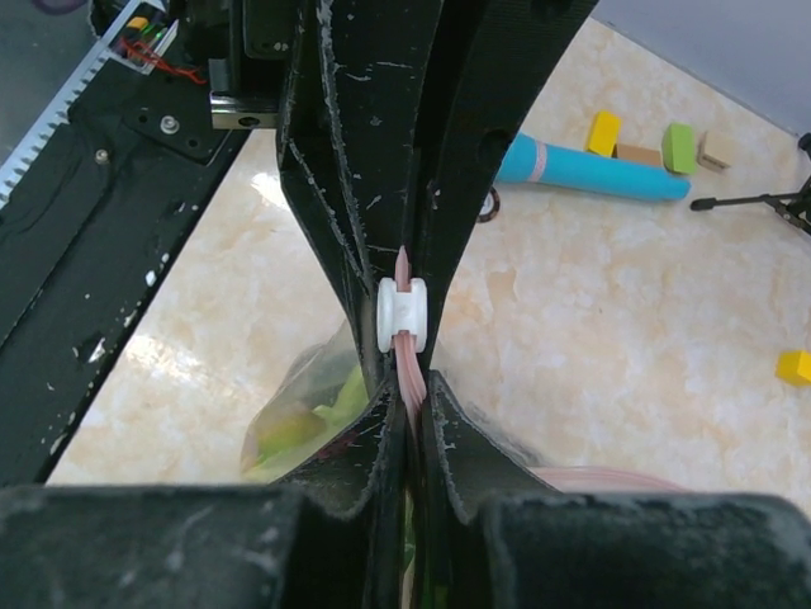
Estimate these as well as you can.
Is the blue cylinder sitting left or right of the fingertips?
right
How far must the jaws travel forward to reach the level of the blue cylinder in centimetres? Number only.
31.9
